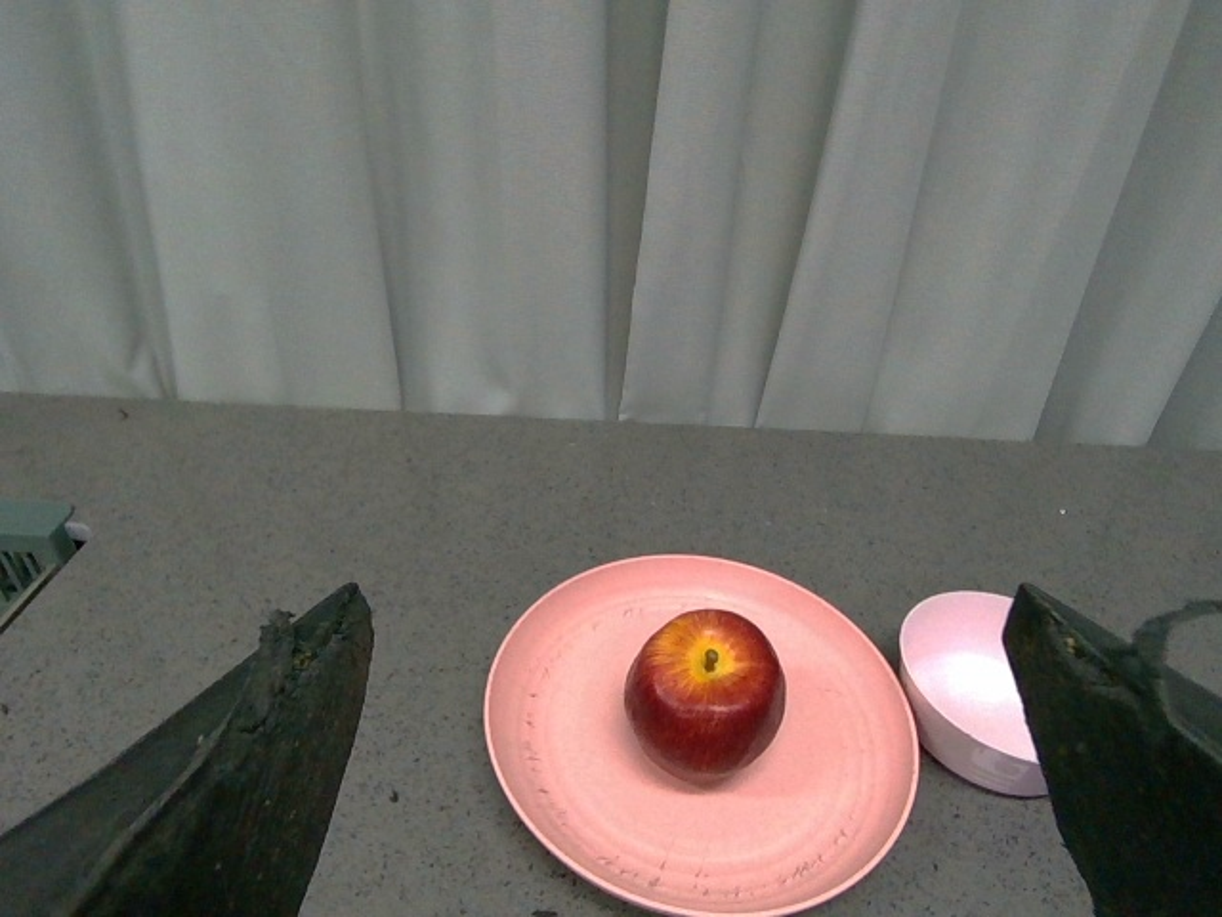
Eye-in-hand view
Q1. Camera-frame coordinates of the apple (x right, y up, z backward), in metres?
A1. (0.047, -0.099, -0.361)

